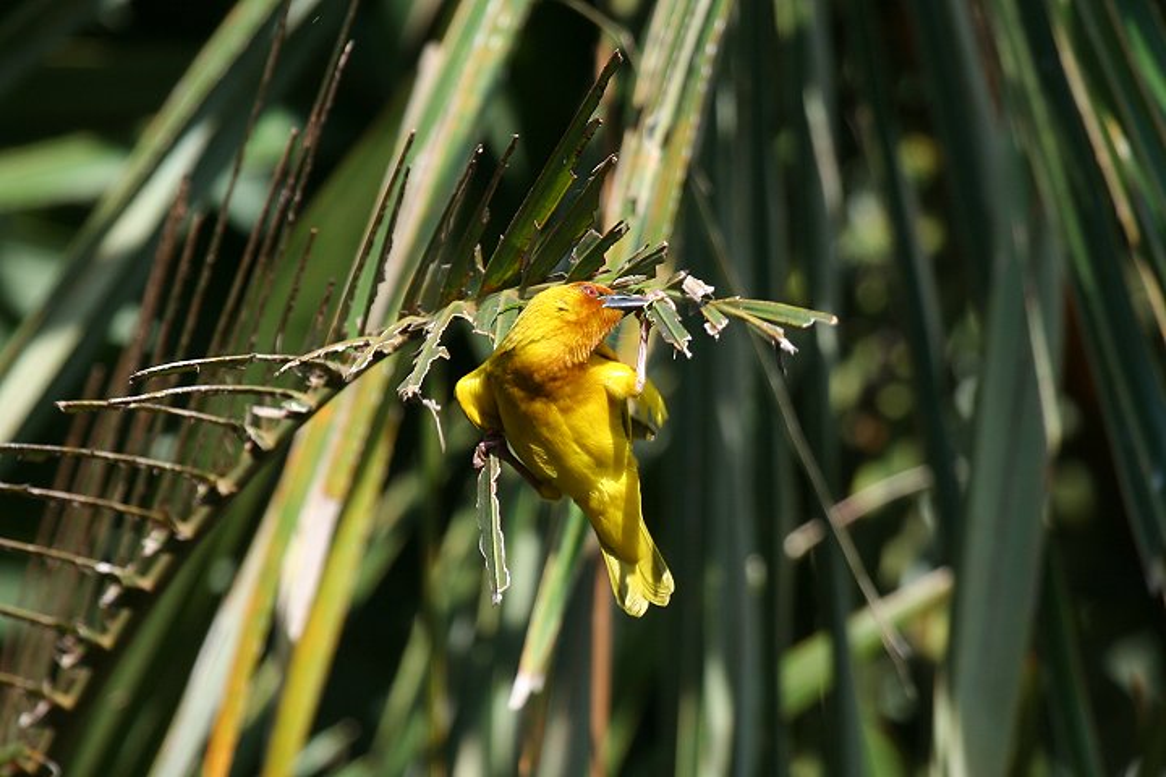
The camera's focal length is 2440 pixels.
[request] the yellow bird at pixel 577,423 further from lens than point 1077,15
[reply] No.
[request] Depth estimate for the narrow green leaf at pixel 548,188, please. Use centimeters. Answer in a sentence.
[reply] The camera's distance to the narrow green leaf at pixel 548,188 comes out to 95.4 cm.
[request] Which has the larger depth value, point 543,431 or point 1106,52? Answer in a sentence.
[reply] Of the two, point 543,431 and point 1106,52, the farther is point 1106,52.
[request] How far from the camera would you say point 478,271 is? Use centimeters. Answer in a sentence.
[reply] The image puts point 478,271 at a depth of 100.8 cm.
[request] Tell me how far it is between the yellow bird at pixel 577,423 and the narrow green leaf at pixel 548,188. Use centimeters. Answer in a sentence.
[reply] The straight-line distance between the yellow bird at pixel 577,423 and the narrow green leaf at pixel 548,188 is 9.3 cm.
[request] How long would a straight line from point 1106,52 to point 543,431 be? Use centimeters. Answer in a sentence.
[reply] Point 543,431 lies at a distance from point 1106,52 of about 46.9 cm.
